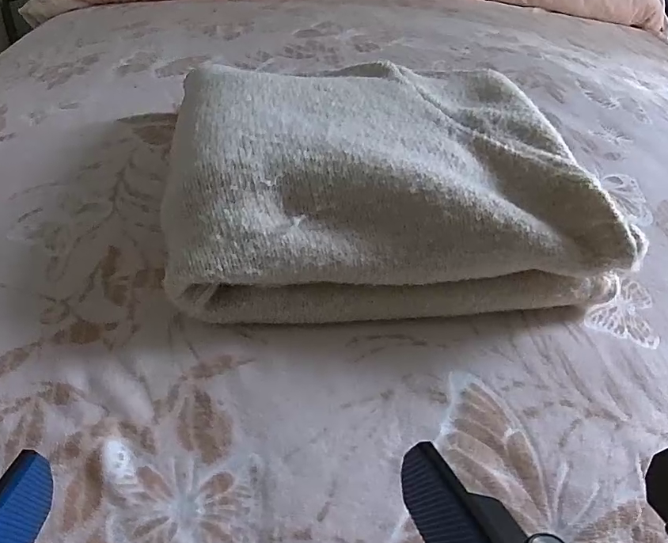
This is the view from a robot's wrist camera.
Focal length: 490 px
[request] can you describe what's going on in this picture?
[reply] a folded beige knit garment or cloth is lying on a bed. the bedding is pale pink with a brownish leaf and butterfly pattern, and the dark and blue tips of a gripper show along the bottom edge.
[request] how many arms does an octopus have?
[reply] an octopus has eight arms.
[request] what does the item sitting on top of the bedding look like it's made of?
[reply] soft knitted yarn, maybe wool
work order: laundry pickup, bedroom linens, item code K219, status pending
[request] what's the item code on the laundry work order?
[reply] K219
[request] how far behind point (340, 476), depth-wise, is point (205, 196)?
[reply] About 3.2 centimetres
[request] Estimate the distance that separates point (601, 395) and point (50, 96).
[reply] About 56.6 centimetres
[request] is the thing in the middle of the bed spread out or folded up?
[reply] it's folded up into a neat, flat bundle.
[request] Distance of the beige knitted sweater at (385, 196) from the lens?
[reply] About 22.7 centimetres
[request] Quick check: how far is the beige knitted sweater at (385, 196) from the pink butterfly-patterned bedspread at (147, 402)?
[reply] About 14.3 centimetres
